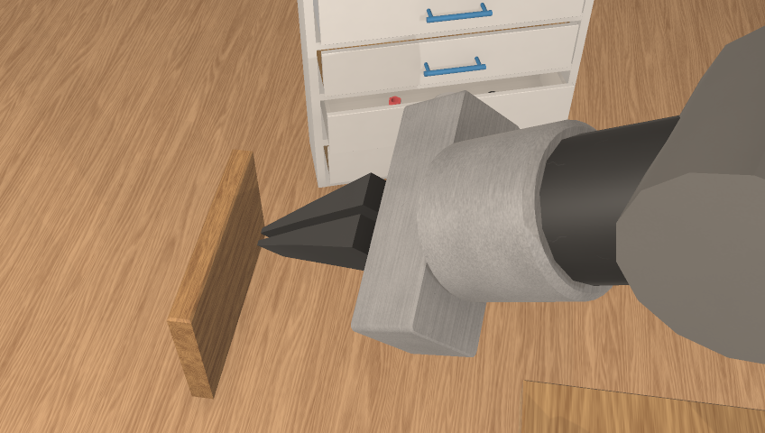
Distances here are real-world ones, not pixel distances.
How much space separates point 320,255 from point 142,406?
1.201 metres

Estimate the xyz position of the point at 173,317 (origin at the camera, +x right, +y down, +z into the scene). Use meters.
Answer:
(-0.335, 0.161, 1.342)

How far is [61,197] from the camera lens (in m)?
1.856

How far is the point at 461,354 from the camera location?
0.349 metres

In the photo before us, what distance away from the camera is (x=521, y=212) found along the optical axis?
0.958ft

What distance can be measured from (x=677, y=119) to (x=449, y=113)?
4.47 inches

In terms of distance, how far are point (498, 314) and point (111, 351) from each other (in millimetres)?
748

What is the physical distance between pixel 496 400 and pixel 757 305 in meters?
1.319

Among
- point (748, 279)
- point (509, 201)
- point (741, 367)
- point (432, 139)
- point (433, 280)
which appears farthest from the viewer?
point (741, 367)

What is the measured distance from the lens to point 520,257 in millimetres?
298

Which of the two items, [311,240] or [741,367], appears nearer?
[311,240]

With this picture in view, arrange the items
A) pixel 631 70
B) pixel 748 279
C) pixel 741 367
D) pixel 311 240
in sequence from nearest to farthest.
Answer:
pixel 748 279
pixel 311 240
pixel 741 367
pixel 631 70

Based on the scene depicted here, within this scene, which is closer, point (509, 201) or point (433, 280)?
point (509, 201)

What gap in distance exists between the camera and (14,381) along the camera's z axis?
154.6cm

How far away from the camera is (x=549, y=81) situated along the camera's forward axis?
6.031ft

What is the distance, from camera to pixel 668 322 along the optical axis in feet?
0.871

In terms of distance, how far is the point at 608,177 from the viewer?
27.4cm

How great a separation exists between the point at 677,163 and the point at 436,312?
0.436 feet

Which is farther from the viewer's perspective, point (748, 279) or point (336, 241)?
point (336, 241)

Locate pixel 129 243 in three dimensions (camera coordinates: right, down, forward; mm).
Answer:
(-534, 56, 1768)

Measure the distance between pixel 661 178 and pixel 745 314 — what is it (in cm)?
5.0

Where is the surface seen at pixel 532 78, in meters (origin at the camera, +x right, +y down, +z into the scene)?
(0.341, -0.312, 1.901)

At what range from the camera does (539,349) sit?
1.593m
